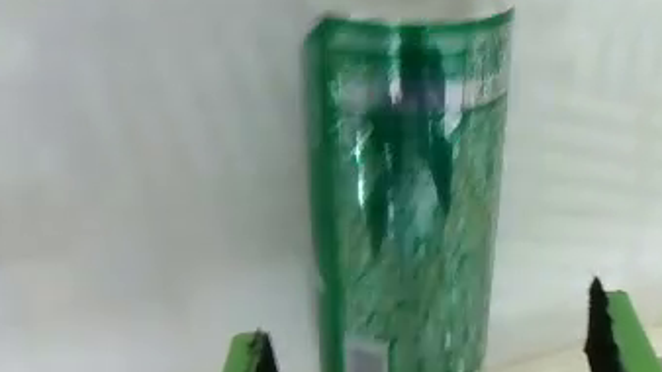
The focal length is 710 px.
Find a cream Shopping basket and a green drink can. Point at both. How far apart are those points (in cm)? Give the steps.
Cream Shopping basket: at (83, 65), depth ≈ 18.7 cm
Green drink can: at (412, 222), depth ≈ 18.6 cm
Difference in the image plane ≈ 10.3 cm
Depth difference = 18.7 − 18.6 = 0.1 cm
Total distance = √(difference in the image plane² + depth difference²) = √(10.3² + 0.1²) = 10.3 cm
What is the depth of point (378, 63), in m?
0.170
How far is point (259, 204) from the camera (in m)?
0.217
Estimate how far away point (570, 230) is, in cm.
25.3
